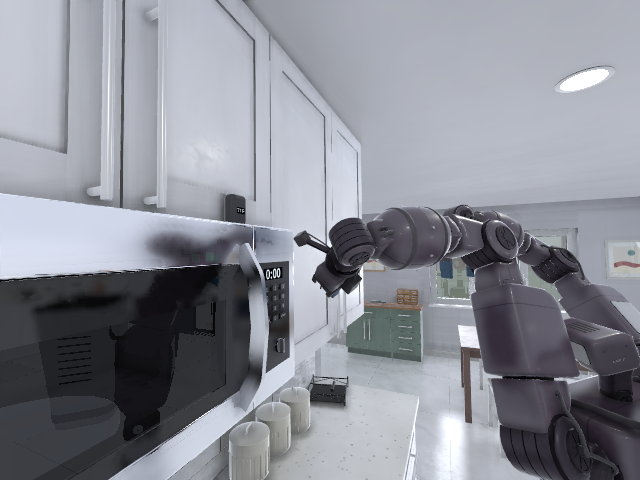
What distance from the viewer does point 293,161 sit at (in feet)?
3.251

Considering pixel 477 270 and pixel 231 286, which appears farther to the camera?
pixel 477 270

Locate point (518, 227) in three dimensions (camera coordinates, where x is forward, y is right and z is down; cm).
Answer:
(86.5, 59.1, -3.7)

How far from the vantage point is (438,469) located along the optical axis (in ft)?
7.474

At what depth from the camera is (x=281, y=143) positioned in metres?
0.907

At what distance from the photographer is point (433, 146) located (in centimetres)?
185.2

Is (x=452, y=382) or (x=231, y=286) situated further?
(x=452, y=382)

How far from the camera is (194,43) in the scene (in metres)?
0.607

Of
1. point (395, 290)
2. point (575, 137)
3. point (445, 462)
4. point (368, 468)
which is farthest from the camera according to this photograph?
point (395, 290)

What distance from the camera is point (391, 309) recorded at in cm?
459.3

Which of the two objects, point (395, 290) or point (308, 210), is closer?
point (308, 210)

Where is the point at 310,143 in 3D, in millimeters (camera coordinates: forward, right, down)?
(1121, -37, -373)

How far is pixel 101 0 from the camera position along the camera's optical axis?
17.15 inches

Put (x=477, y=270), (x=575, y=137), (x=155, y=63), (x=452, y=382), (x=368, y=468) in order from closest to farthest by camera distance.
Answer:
(x=155, y=63), (x=477, y=270), (x=368, y=468), (x=575, y=137), (x=452, y=382)

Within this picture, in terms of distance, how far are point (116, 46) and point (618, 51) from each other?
1.458m

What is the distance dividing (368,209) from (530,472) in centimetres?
428.0

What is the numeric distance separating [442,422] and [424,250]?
315.7 centimetres

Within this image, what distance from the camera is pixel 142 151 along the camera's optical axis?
488 mm

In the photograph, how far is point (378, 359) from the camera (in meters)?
4.590

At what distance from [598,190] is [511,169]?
6.149ft

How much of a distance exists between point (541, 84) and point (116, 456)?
166.1cm

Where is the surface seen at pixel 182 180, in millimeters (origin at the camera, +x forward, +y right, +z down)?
(570, -270, -117)

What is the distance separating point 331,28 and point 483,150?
59.54 inches
